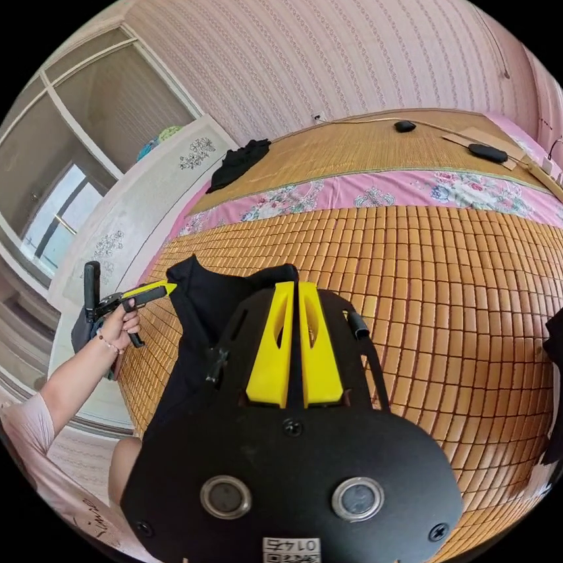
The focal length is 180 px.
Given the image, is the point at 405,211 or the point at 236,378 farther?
the point at 405,211

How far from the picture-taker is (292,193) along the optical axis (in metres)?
0.591

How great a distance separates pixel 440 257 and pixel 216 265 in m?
0.587

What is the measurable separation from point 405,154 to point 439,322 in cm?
54.8

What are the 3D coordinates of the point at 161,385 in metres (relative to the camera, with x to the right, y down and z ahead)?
(-0.351, 0.295, 0.423)

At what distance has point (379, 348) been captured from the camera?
0.777 ft

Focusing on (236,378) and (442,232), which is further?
(442,232)

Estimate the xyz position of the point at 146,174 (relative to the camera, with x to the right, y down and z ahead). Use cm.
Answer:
(-93.4, -71.9, 95.4)

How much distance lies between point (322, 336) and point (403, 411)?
226 mm

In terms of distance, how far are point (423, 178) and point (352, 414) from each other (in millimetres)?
553

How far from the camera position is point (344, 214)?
0.416 m

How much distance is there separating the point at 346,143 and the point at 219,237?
26.12 inches

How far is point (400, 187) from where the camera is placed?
373 millimetres

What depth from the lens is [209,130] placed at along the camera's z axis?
3.889 feet

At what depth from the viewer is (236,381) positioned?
0.204 ft

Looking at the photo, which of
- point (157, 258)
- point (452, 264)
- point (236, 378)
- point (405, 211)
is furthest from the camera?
point (157, 258)

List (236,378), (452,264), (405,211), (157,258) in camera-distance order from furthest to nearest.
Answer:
1. (157,258)
2. (405,211)
3. (452,264)
4. (236,378)

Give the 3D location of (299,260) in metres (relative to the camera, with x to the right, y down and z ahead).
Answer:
(0.039, -0.047, 0.409)

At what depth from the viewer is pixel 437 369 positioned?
0.577 ft

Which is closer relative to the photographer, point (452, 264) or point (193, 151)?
point (452, 264)

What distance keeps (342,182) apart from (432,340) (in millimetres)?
480

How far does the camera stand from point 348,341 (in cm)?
7.4

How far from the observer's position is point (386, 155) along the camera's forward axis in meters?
0.468
